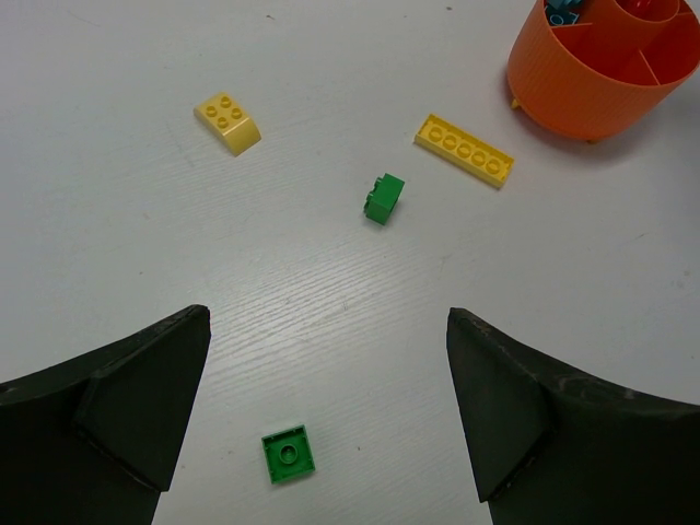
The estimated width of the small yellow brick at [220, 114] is 3.4cm.
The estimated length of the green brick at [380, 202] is 4.2cm.
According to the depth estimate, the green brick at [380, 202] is 36.4cm from the camera.
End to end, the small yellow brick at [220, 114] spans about 5.7cm.
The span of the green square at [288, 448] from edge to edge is 3.1cm.
